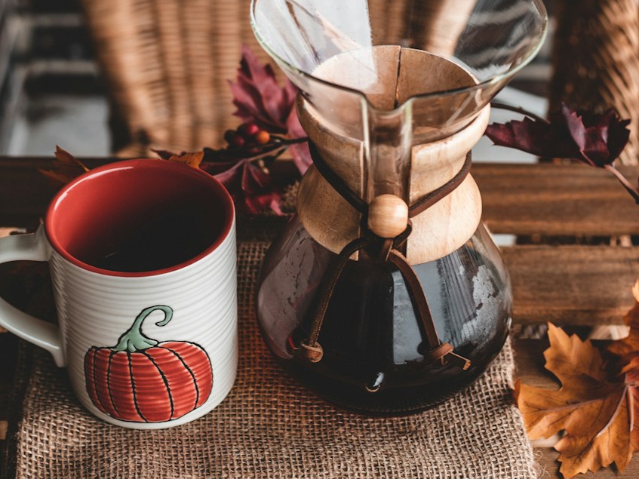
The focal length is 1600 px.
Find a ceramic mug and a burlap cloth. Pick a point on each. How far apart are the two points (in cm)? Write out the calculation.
Ceramic mug: pixel (139, 299), depth ≈ 71.3 cm
Burlap cloth: pixel (267, 451), depth ≈ 75.6 cm
Gap in the image plane ≈ 9.3 cm
Depth gap = 75.6 - 71.3 = 4.3 cm
Distance = √(gap in the image plane² + depth gap²) = √(9.3² + 4.3²) = 10.2 cm
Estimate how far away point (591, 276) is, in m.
0.874
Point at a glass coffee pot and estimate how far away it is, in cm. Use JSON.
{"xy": [390, 168], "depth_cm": 69.0}
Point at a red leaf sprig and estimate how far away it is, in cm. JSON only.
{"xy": [256, 137], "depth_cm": 86.9}
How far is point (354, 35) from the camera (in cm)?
78.8
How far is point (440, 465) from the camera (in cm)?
74.6
